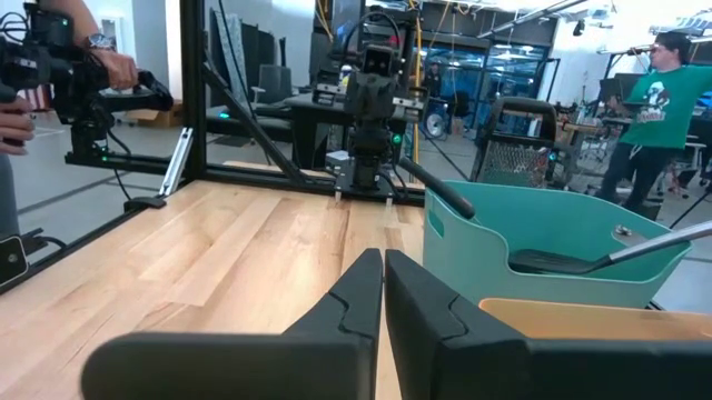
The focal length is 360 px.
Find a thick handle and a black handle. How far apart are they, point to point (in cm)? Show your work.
Thick handle: pixel (698, 231), depth ≈ 37.7 cm
Black handle: pixel (443, 190), depth ≈ 46.9 cm
Difference in the image plane ≈ 25.1 cm
Depth difference = 46.9 − 37.7 = 9.2 cm
Total distance = √(difference in the image plane² + depth difference²) = √(25.1² + 9.2²) = 26.7 cm
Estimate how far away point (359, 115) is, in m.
0.56
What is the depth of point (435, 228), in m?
0.46
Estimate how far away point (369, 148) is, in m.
0.72
